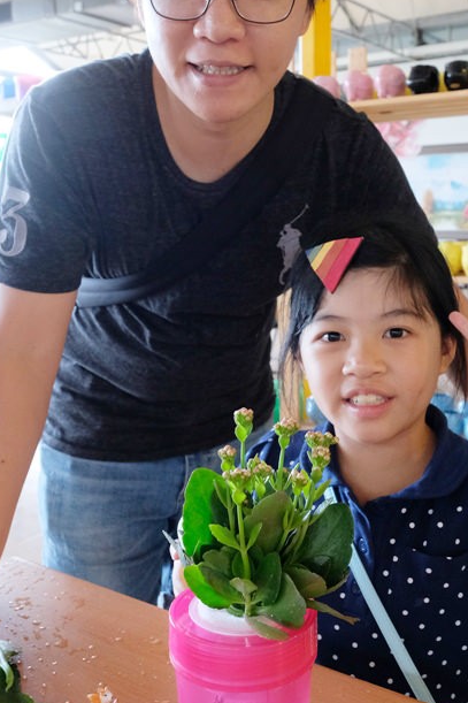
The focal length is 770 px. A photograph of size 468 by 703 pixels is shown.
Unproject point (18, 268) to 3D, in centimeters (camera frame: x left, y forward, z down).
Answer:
(29, 105, -11)

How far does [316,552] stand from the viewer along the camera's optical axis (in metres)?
0.65

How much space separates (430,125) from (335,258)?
1162cm

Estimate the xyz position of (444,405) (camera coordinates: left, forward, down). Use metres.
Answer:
(-0.85, 3.07, 0.21)

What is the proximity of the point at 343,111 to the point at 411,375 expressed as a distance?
1.65ft

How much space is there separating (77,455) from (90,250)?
40 centimetres

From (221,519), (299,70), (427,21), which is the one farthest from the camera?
(427,21)

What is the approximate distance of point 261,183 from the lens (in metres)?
1.18

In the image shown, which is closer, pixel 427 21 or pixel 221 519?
pixel 221 519

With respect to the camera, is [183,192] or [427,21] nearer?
[183,192]

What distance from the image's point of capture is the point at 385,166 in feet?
4.19

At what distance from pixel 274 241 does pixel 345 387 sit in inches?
12.5

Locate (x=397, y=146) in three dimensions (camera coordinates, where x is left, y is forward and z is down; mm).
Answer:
(-2160, 9951, -2709)

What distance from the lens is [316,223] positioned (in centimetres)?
127

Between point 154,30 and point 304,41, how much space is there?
263 cm

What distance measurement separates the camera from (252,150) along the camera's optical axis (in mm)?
1197

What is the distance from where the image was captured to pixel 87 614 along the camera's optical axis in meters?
1.01

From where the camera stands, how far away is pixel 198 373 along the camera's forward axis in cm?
133

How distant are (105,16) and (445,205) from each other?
18.5 feet

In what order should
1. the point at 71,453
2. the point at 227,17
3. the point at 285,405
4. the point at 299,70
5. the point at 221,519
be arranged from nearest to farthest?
the point at 221,519, the point at 227,17, the point at 285,405, the point at 71,453, the point at 299,70

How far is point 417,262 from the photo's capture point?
1092 mm

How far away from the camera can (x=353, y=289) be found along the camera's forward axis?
1.06m
